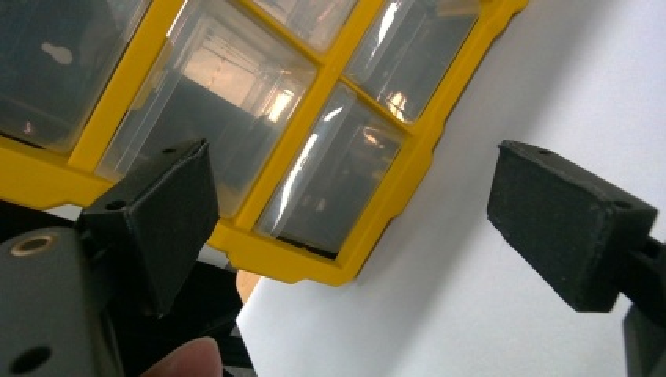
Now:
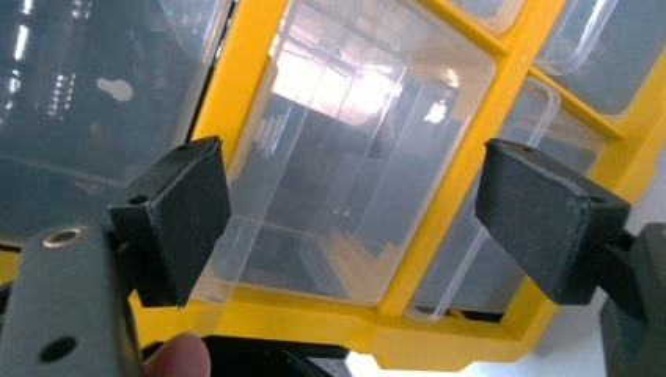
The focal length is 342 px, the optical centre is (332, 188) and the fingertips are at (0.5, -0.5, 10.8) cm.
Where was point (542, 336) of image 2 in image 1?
[360, 270]
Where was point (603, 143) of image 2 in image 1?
[403, 138]
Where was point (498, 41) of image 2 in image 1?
[317, 56]
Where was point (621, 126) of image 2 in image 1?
[412, 127]
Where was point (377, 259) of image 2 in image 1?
[238, 193]
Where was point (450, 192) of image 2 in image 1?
[283, 150]
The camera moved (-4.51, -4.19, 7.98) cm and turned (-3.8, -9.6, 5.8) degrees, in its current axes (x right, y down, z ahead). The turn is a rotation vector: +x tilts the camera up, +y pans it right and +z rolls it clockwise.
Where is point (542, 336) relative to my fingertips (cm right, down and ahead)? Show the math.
In image 1: (360, 270)
Lens distortion: small
With the camera's turn undone = (360, 270) rotated by (3.8, 9.6, -5.8) degrees = (425, 242)
Parallax in x = 425 - 542 = -117 px
Pixels from centre = 425 - 332 = 93 px
Depth = (focal length × move right - pixels from centre × move ahead) / parallax = (342 × (-4.51) - 93 × 7.98) / (-117) = (-1542.42 - 742.14) / (-117) = -2284.56 / (-117) = 19.5 cm
Right of the camera ≈ 12.1 cm
Down from the camera ≈ 8.6 cm
From the fingertips = (right, down, depth) - fingertips = (12.1, 8.6, 19.5) - (0.5, -0.5, 10.8) = (11.6, 9.1, 8.7) cm
Between the fingers? no
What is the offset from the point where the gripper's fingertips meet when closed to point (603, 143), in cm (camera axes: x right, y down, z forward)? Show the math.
In image 1: (403, 138)
Lens distortion: small
With the camera's turn undone = (403, 138) rotated by (3.8, 9.6, -5.8) degrees = (460, 101)
Parallax in x = 460 - 603 = -143 px
Pixels from centre = 460 - 332 = 128 px
Depth = (focal length × move right - pixels from centre × move ahead) / parallax = (342 × (-4.51) - 128 × 7.98) / (-143) = (-1542.42 - 1021.44) / (-143) = -2563.86 / (-143) = 17.9 cm
Right of the camera ≈ 14.4 cm
Down from the camera ≈ -2.4 cm
From the fingertips = (right, down, depth) - fingertips = (14.4, -2.4, 17.9) - (0.5, -0.5, 10.8) = (13.9, -1.9, 7.1) cm
Between the fingers? no
